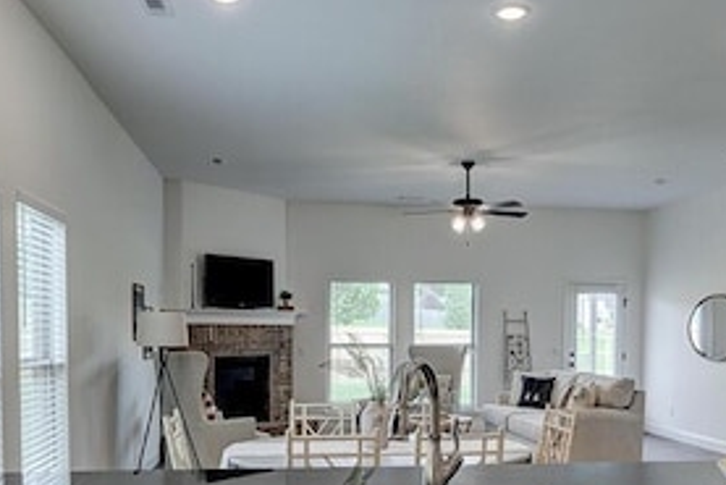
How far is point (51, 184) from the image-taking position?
14.7ft

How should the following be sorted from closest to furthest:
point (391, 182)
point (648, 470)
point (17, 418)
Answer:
1. point (648, 470)
2. point (17, 418)
3. point (391, 182)

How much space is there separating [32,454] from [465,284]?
22.7 ft

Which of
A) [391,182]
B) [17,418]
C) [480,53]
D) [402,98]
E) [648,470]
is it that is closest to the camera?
[648,470]

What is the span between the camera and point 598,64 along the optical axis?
16.1 ft

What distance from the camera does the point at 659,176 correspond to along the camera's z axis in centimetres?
831

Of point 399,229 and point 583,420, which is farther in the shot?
point 399,229

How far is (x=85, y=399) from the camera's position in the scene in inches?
203

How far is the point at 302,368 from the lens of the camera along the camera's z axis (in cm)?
979

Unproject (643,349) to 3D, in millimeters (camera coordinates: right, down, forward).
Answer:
(3692, 1429, 10415)

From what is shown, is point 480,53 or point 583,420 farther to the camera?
point 583,420

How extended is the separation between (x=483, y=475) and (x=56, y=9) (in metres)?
3.16

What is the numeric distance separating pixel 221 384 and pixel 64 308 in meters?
4.26

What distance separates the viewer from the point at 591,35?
175 inches

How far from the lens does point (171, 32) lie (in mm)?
4460

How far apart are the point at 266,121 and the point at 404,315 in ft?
14.6

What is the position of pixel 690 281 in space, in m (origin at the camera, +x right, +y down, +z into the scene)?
(3.87, 0.49, 9.46)

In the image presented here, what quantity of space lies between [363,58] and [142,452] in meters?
4.10

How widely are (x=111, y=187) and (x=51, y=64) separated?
1.61 metres

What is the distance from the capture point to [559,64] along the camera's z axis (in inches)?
194

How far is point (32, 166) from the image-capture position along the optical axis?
4.17 m

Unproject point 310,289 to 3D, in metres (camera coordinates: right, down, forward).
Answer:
(-0.64, 0.61, 9.98)
